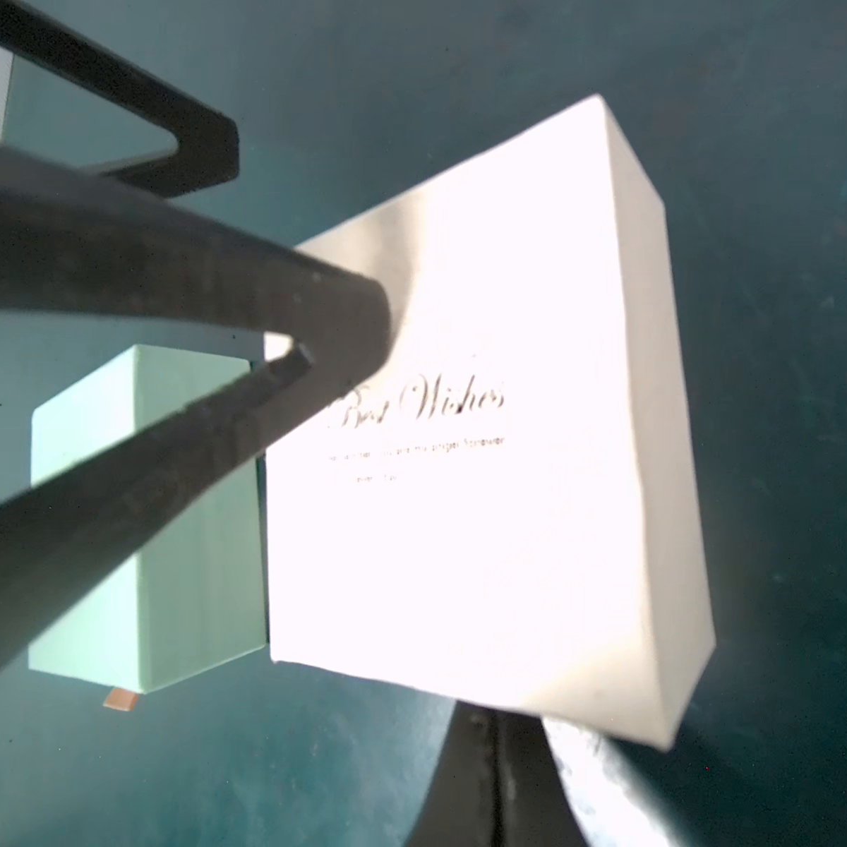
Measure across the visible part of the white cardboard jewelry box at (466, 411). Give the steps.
True size ≈ 8.2 cm
Endpoints: (439, 175), (500, 707)
Size in pixels = √((500 - 439)² + (707 - 175)²) = 535 px
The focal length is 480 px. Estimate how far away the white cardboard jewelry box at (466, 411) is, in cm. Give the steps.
Distance from the camera = focal length × true size / size in pixels = 480 × 8.2 / 535 = 7.4 cm
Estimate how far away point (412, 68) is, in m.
0.14
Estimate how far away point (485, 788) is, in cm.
6.6
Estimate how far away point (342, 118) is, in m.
0.16
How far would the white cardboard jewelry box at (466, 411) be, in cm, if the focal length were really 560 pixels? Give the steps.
Distance from the camera = focal length × true size / size in pixels = 560 × 8.2 / 535 = 8.6 cm
